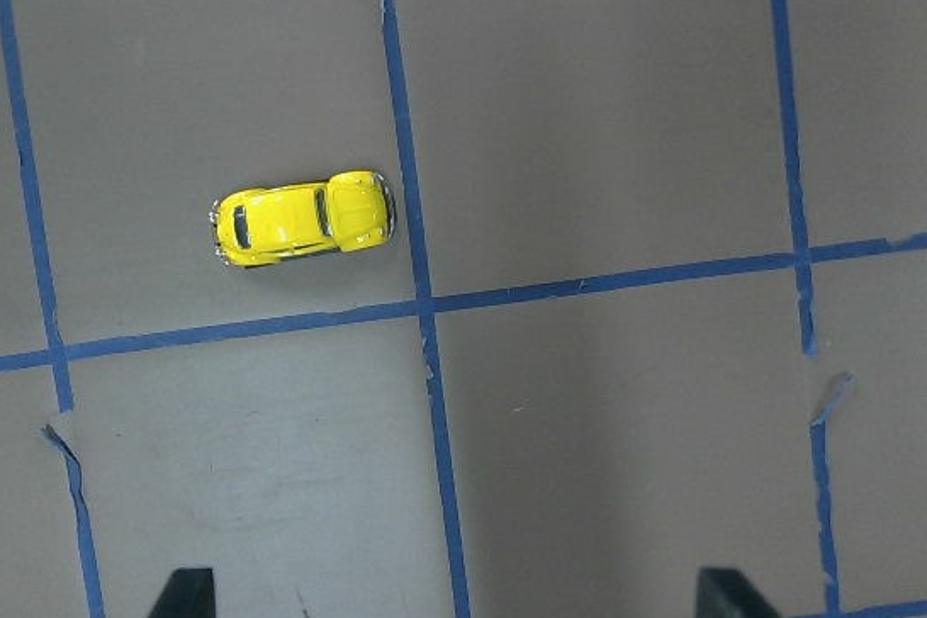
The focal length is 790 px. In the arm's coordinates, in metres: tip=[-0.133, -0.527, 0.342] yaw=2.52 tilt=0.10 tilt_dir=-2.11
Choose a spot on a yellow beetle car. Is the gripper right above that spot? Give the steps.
Yellow beetle car: pixel (265, 226)
Where the gripper would land: (417, 384)
Error right in the picture ≈ -0.088 m
Error up in the picture ≈ 0.101 m
Picture right, in the arm's axes = (cos(yaw), sin(yaw)) = (cos(2.52), sin(2.52)) = (-0.813, 0.582)
Picture up, in the arm's axes = (-sin(yaw), cos(yaw)) = (-0.582, -0.813)
Move = error right * picture right + error up * picture up = -0.088 * (-0.813, 0.582) + 0.101 * (-0.582, -0.813) = (0.013, -0.133) m
Goal = tip + move = (-0.133, -0.527) + (0.013, -0.133) = (-0.120, -0.660) m
Length of the move = sqrt(0.013^2 + (-0.133)^2) = 0.134 m
Lined up (within 0.02 m)? 0.134 >= 0.02, so no
